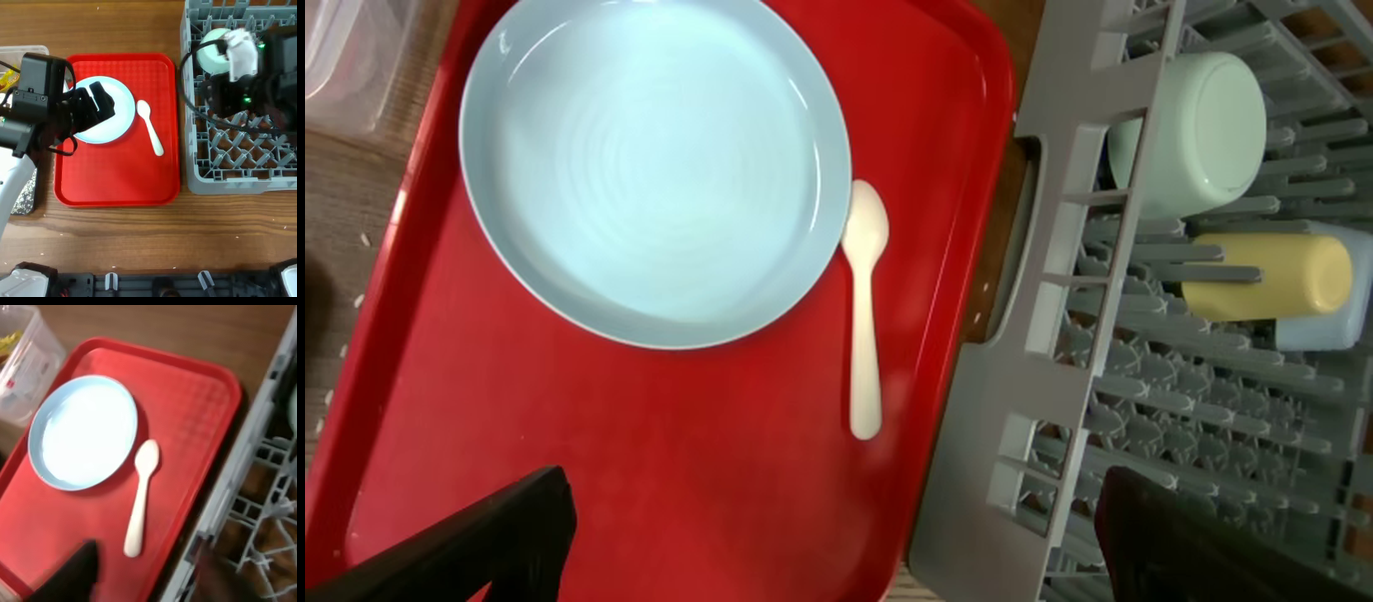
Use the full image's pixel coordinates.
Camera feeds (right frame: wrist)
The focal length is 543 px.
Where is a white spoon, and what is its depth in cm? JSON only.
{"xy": [866, 309], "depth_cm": 33.3}
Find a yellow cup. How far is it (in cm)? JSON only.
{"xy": [1272, 274], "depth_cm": 38.1}
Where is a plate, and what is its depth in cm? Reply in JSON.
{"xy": [654, 167], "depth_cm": 27.7}
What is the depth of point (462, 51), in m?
0.228
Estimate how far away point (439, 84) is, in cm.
22.4
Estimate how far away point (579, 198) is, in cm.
26.1
